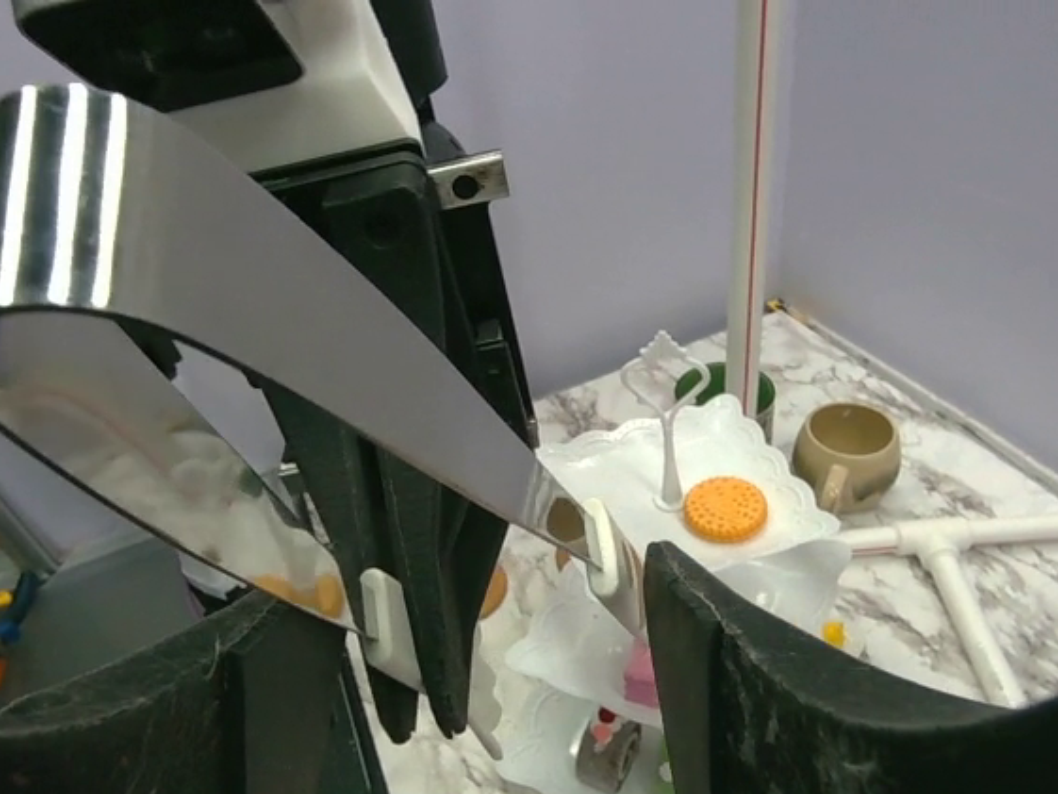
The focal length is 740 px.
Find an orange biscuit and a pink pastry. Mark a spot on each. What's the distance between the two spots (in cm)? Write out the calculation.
Orange biscuit: pixel (725, 508), depth ≈ 43.9 cm
Pink pastry: pixel (636, 678), depth ≈ 48.3 cm
Gap in the image plane ≈ 12.3 cm
Depth gap = 48.3 - 43.9 = 4.4 cm
Total distance = sqrt(gap in the image plane^2 + depth gap^2) = sqrt(12.3^2 + 4.4^2) = 13.1 cm
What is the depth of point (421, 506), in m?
0.165
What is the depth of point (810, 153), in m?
0.935
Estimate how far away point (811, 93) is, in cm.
89.3
